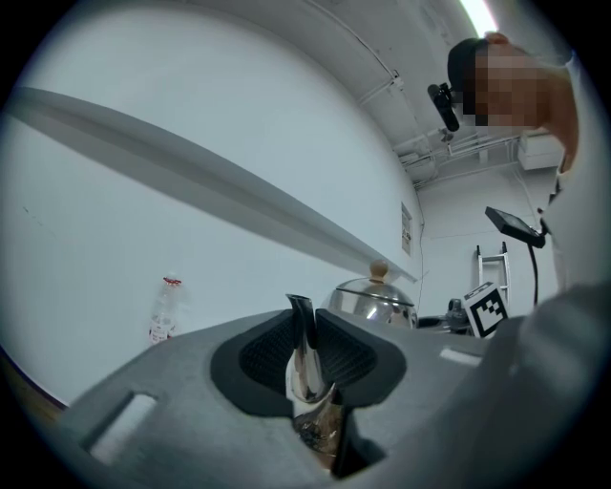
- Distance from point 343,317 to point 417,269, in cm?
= 193
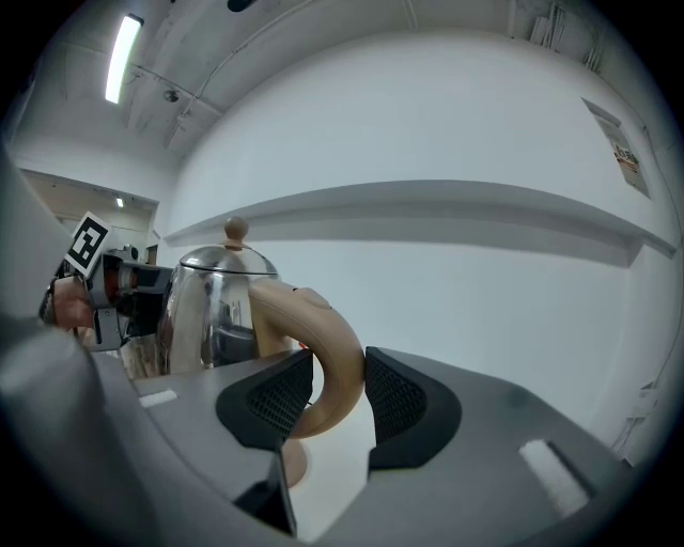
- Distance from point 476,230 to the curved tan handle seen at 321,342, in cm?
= 61
